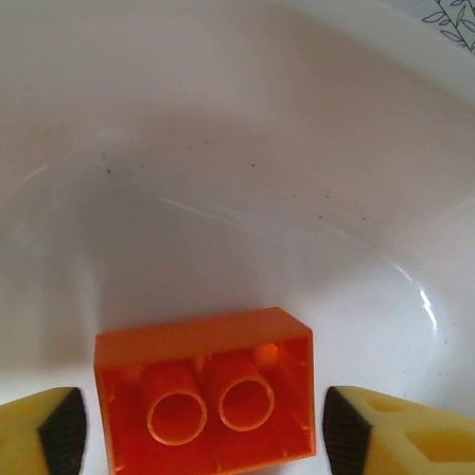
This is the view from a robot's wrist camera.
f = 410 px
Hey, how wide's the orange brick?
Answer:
Looks like 4.7 centimetres.
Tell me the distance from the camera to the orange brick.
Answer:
Close to 9.2 centimetres.
